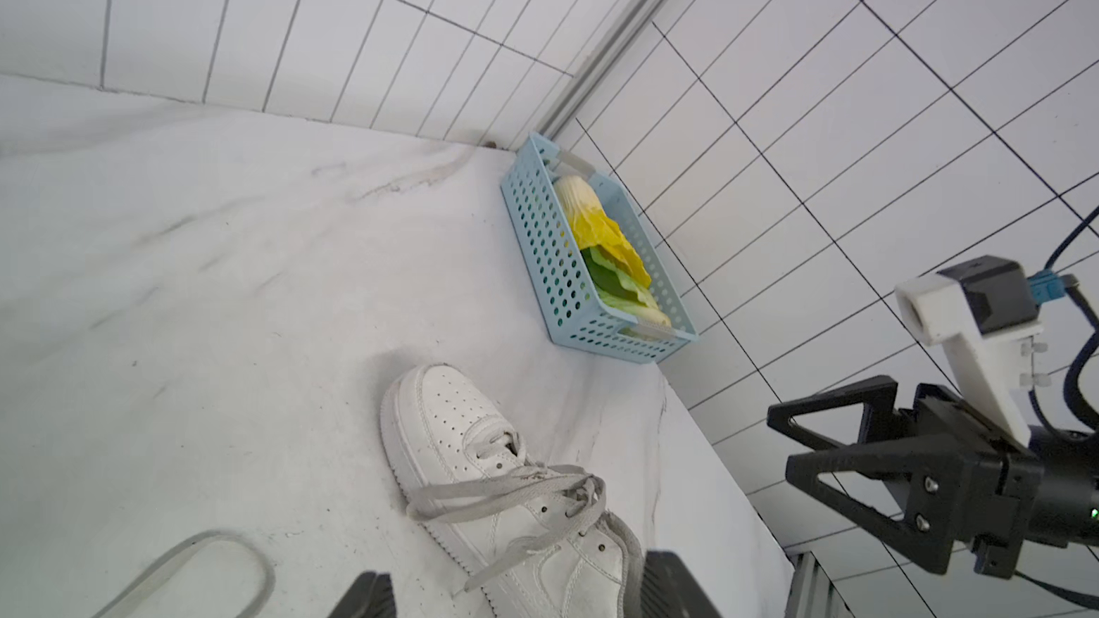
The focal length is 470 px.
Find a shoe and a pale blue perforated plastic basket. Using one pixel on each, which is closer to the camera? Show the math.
Shoe: at (517, 516), depth ~ 30.0 cm
Pale blue perforated plastic basket: at (588, 325), depth ~ 51.7 cm
Depths: 30.0 < 51.7
Closer: shoe
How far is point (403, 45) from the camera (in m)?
0.519
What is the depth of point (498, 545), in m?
0.302
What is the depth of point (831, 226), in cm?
58.1
